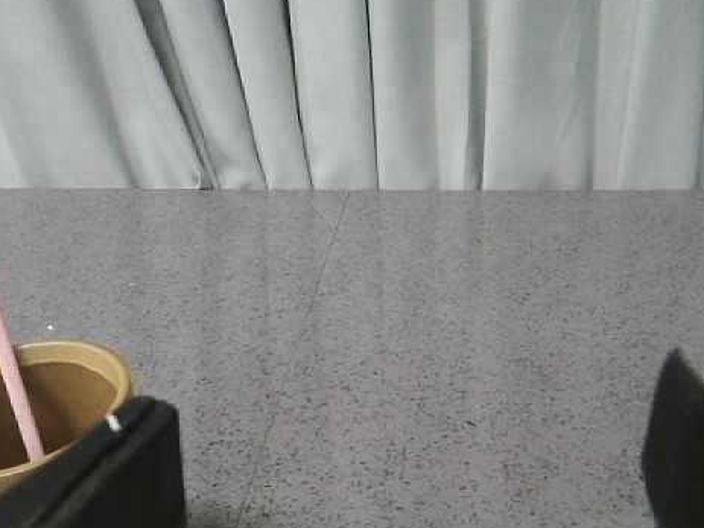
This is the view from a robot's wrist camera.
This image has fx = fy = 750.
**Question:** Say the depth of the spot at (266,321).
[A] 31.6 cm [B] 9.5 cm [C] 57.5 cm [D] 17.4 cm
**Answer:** C

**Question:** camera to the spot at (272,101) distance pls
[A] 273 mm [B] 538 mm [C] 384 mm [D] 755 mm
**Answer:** D

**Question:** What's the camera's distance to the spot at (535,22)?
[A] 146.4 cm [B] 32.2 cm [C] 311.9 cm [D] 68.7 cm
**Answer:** D

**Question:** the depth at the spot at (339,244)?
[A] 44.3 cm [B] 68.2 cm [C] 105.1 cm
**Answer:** B

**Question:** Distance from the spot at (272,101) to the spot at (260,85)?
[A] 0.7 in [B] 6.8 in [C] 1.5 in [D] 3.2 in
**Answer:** A

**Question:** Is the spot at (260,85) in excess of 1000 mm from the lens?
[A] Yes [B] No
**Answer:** B

